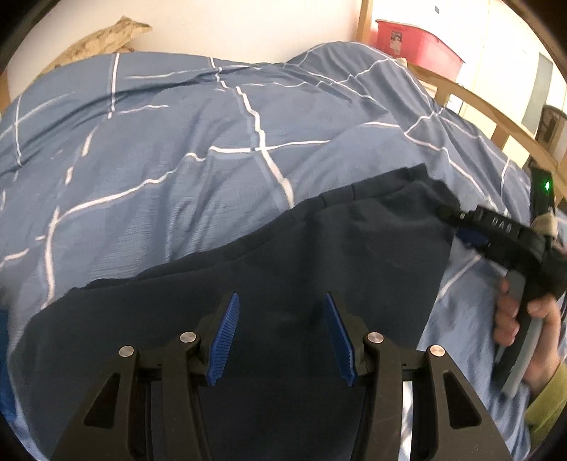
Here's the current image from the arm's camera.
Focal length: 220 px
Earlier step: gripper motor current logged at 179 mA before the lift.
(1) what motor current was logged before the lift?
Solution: The logged motor current was 179 mA.
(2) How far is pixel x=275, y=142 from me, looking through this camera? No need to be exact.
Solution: ~29 centimeters
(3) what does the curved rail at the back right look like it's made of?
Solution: It looks like it's made of wood.
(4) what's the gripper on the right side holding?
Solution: a piece of dark fabric
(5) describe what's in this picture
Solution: A hand-held gripper on the right holds up part of a dark cloth over a bed with blue checked bedding, while black gripper fingers with blue tips are in the foreground.
